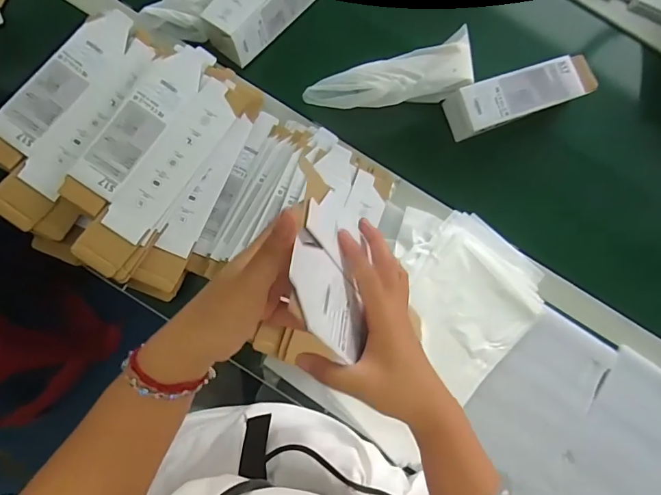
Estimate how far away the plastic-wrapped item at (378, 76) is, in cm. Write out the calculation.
Edge pixels: (305, 102), (469, 39)
Physical size ≈ 24.4 cm
Apparent size = sqrt((469 - 305)^2 + (102 - 39)^2) = 176 px
Focal length ≈ 430 px
Depth = focal length * physical size / apparent size = 430 * 24.4 / 176 = 59.6 cm
